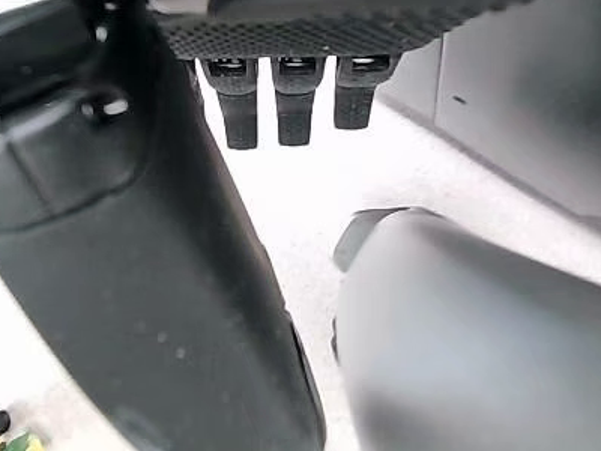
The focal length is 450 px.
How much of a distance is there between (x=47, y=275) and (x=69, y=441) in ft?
2.161

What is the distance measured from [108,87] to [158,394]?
6.5 cm

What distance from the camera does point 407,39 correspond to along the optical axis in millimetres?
77

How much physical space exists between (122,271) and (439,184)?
1.626ft

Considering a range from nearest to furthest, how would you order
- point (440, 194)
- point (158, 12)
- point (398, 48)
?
1. point (158, 12)
2. point (398, 48)
3. point (440, 194)

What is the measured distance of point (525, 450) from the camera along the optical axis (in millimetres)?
97

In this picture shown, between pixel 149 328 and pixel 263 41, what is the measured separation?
0.057m

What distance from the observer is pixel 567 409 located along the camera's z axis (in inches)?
3.88

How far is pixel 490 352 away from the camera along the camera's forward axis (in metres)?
0.118

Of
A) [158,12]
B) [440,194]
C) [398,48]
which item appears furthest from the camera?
[440,194]

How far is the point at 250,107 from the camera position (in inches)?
5.65

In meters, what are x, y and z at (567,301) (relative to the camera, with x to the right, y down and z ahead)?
(0.064, 0.018, 0.121)

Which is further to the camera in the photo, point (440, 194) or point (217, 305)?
point (440, 194)

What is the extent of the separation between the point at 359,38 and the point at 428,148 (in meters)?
0.482

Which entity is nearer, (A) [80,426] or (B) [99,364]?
(B) [99,364]

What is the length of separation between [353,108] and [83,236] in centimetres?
10.0

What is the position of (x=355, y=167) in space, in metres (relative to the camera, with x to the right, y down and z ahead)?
(0.064, -0.070, 0.542)

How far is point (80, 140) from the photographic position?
0.057 metres

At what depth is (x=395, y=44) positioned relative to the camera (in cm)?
8.0

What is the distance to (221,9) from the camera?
0.177 ft

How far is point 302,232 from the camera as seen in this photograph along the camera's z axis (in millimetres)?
554

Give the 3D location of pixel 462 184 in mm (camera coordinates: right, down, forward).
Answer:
(178, -48, 527)

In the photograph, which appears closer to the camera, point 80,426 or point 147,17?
point 147,17
